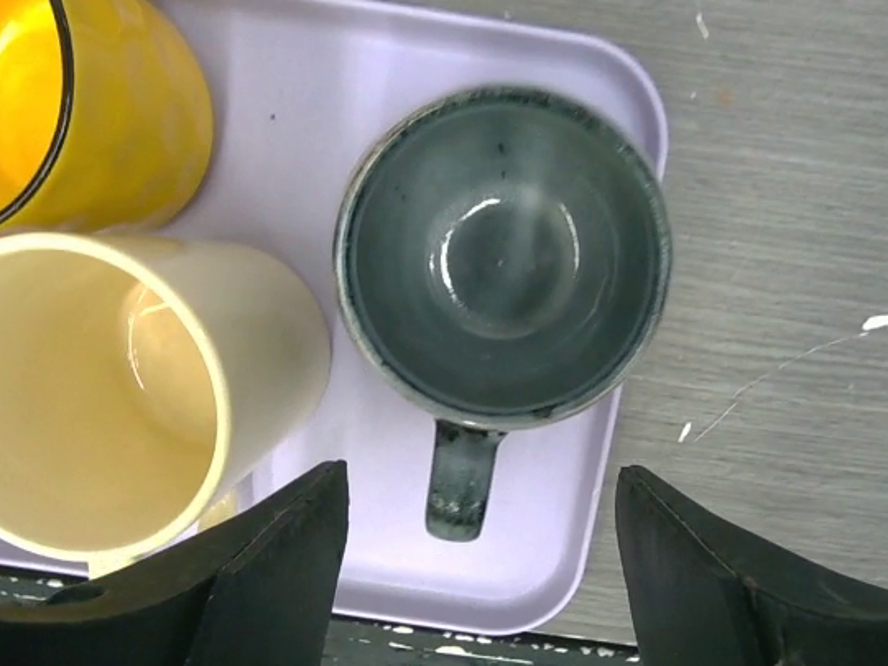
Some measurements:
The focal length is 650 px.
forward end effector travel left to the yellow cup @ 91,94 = 2.9 inches.
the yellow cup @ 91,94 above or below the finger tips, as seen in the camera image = Above.
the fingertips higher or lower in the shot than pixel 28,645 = Higher.
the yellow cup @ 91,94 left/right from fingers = Left 3.7 inches.
